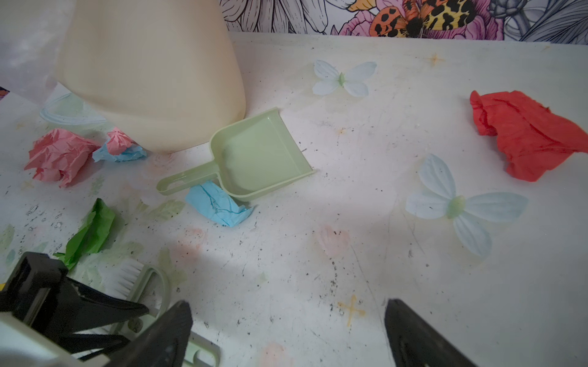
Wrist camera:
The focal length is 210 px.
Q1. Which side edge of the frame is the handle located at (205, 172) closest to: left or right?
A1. left

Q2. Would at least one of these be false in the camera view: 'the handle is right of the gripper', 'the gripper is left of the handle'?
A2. yes

